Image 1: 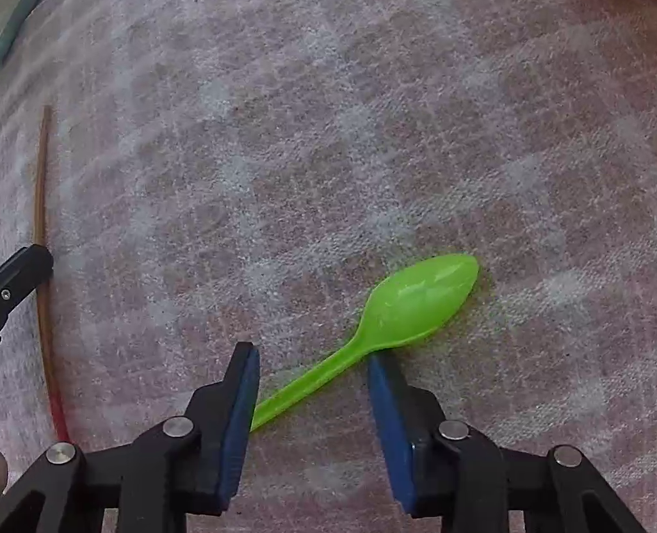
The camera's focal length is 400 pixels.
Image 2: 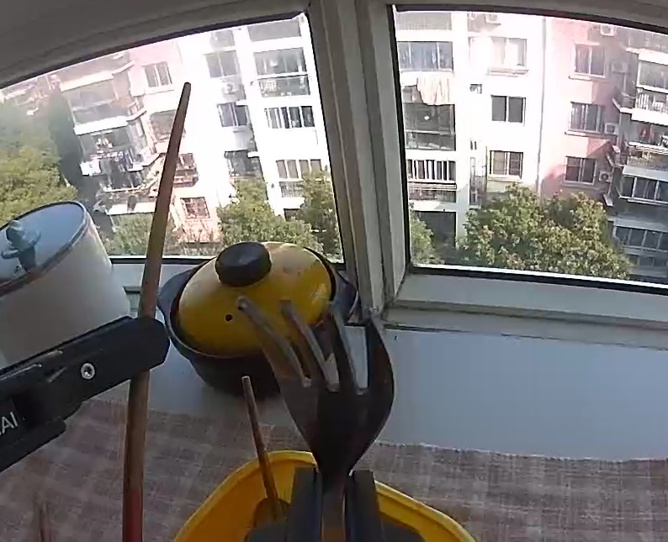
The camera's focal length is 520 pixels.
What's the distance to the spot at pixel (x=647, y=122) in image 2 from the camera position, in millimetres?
403

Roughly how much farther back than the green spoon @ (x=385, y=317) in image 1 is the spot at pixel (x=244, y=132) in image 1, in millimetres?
27

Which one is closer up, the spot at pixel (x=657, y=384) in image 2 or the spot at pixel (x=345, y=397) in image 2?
spot at pixel (x=345, y=397) in image 2

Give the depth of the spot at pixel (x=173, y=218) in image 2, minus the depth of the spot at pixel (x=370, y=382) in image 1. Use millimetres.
495

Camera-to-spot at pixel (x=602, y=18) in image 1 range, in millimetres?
104

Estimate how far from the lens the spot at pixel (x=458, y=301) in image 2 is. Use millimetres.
534

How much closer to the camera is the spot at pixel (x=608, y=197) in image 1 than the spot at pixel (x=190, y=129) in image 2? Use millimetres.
421

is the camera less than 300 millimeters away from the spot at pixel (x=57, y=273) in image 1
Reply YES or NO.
YES

